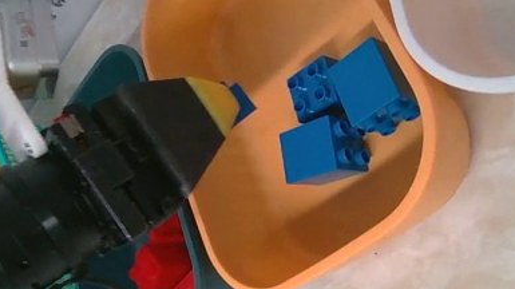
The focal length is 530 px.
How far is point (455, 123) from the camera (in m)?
0.247
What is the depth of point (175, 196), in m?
0.247
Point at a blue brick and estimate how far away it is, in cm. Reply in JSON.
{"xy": [371, 84], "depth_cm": 27.9}
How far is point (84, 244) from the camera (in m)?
0.240
